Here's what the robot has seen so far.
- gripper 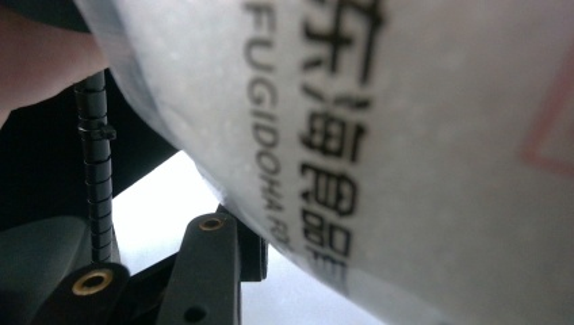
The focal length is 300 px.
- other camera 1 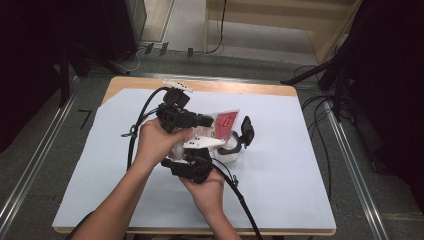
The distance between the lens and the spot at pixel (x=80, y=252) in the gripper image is 20 centimetres.
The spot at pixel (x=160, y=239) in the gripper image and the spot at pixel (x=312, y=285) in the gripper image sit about 16 centimetres from each other.
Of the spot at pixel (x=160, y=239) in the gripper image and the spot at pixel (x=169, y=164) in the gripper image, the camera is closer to the spot at pixel (x=160, y=239) in the gripper image.
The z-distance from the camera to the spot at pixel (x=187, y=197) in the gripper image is 32 centimetres.
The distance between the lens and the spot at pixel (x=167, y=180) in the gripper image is 35 centimetres.
